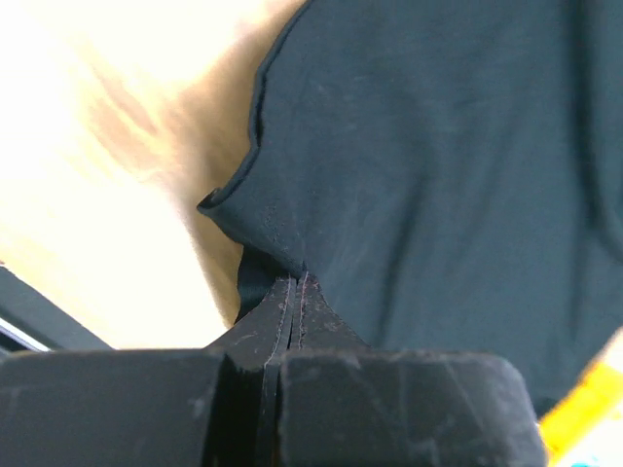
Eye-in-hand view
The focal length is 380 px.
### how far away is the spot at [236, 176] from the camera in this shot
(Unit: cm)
21

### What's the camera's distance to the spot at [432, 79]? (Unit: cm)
25

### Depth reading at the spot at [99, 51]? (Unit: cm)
17

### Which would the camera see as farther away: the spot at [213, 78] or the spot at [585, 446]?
spot at [585, 446]

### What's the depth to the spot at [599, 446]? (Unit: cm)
64

